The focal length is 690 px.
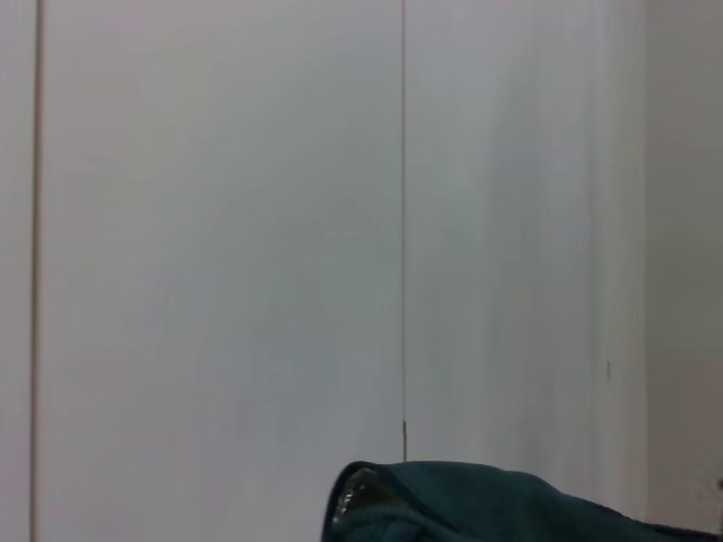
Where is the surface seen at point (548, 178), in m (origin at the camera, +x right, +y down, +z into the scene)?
(0.274, -0.134, 0.973)

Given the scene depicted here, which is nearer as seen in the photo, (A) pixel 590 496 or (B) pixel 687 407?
(A) pixel 590 496

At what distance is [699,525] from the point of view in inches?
56.29

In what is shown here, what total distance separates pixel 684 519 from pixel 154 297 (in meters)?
1.41

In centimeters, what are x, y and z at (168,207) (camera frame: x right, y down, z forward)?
(-11.2, -4.1, 41.8)

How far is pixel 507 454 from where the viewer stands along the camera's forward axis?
85.5 cm

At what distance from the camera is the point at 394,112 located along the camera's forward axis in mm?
635

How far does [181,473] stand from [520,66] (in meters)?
0.68

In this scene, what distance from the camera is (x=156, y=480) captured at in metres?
0.41

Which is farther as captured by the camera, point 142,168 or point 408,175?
point 408,175

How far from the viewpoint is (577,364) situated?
3.547ft

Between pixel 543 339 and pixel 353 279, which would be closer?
pixel 353 279

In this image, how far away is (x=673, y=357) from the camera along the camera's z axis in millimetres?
1465

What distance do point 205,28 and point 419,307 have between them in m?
0.34

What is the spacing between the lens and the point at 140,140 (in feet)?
1.32

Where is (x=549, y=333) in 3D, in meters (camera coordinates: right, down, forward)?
(0.276, 0.084, 0.977)

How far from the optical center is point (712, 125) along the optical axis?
1.43 metres

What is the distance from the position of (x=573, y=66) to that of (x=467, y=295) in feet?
1.67

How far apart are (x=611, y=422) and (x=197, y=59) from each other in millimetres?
1063

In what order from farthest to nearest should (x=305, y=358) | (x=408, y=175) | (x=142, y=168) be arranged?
(x=408, y=175) > (x=305, y=358) > (x=142, y=168)

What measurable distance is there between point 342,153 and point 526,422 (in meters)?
0.51

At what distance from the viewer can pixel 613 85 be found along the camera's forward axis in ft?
4.15

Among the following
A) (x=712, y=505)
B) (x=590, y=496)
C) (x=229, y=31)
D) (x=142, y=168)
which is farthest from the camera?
(x=712, y=505)
